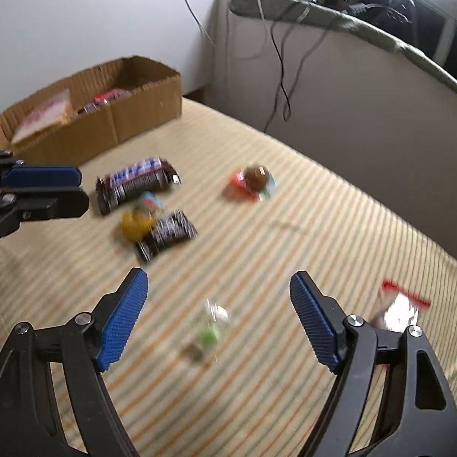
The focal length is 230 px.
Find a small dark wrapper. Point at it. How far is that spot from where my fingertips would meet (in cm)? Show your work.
Where the fingertips would meet: at (218, 276), depth ~ 12.9 cm
Small dark wrapper: at (174, 228), depth ~ 18.8 cm
Ahead = object depth - fingertip depth = 18.8 - 12.9 = 5.9 cm
Right of the fingertips ~ -3.6 cm
Down from the fingertips ~ -2.3 cm
Distance = sqrt(ahead**2 + right**2 + down**2) = sqrt(5.9**2 + (-3.6)**2 + (-2.3)**2) = 7.3 cm
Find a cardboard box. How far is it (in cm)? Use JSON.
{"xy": [154, 84], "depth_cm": 22.6}
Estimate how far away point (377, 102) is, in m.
0.374
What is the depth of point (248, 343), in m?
0.145
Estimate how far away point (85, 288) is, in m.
0.155
